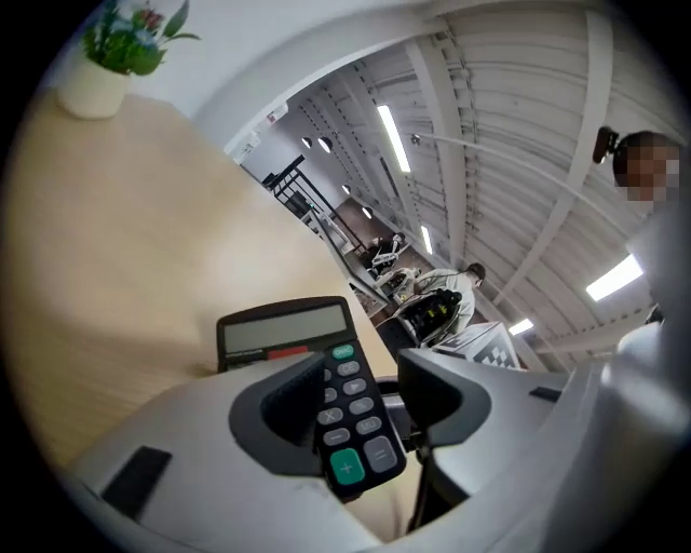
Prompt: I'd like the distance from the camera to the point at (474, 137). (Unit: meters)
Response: About 1.463 meters.

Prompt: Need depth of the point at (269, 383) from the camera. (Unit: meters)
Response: About 0.060 meters.

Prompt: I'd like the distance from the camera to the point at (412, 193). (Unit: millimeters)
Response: About 3824 millimeters.

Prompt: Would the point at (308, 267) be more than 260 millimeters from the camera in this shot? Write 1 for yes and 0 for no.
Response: 1

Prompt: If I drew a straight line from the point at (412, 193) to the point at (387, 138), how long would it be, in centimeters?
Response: About 150.7 centimeters.

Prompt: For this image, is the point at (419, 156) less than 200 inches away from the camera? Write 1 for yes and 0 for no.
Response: 1

